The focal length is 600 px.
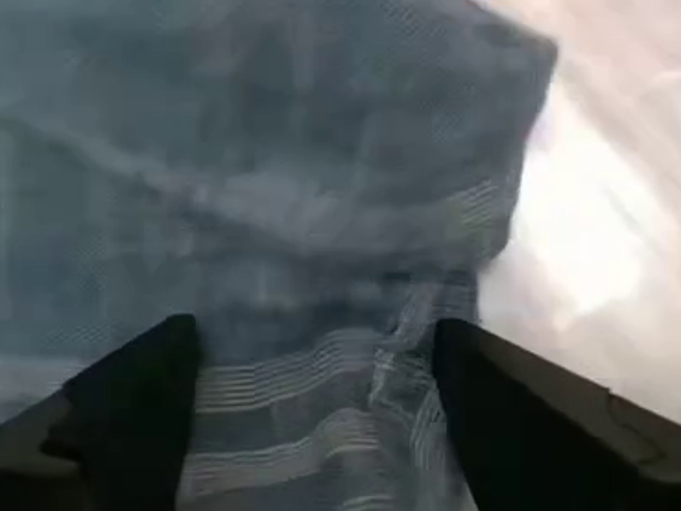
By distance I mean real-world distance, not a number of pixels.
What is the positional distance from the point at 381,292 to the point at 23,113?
9.0 cm

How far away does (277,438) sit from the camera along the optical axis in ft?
0.36

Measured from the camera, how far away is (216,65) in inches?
5.15

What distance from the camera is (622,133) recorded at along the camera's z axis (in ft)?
0.44

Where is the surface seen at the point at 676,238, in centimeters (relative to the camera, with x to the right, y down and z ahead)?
(6.6, -0.3, 12.9)

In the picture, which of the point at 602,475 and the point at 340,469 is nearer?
the point at 602,475

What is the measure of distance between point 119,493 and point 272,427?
4.9 centimetres

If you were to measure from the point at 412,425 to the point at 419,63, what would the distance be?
0.08 metres

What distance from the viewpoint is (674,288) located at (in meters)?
0.13

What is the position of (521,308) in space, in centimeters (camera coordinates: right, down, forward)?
(3.6, 1.1, 13.0)

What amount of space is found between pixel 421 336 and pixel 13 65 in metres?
0.11

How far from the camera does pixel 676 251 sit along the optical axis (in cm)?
12.8

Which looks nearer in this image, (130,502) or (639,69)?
(130,502)

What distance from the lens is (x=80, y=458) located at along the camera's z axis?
56 millimetres

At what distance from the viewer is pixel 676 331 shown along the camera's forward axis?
0.412 feet

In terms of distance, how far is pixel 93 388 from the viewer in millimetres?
71

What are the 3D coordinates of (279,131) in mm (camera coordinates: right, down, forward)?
(-14, -27, 130)

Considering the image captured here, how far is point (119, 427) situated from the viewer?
64mm

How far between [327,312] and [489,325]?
3.4cm

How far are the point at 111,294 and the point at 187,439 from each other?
4.0 centimetres

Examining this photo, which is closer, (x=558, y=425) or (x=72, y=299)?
(x=558, y=425)
